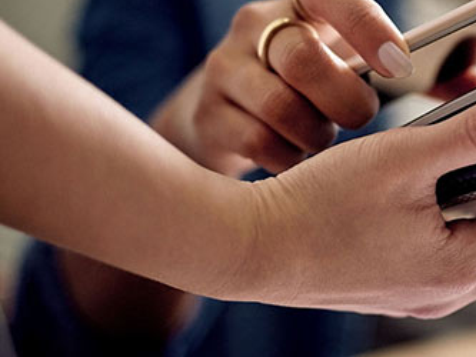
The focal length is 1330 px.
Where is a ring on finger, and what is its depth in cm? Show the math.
Location: (275, 30)
Edges: (258, 52), (299, 20)
Apparent size = sqrt((299 - 258)^2 + (52 - 20)^2) = 52 px
True size ≈ 2.1 cm
Depth = focal length * true size / apparent size = 1330 * 2.1 / 52 = 53.7 cm
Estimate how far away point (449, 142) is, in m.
0.431
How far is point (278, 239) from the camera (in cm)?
45.2
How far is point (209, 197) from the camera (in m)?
0.451
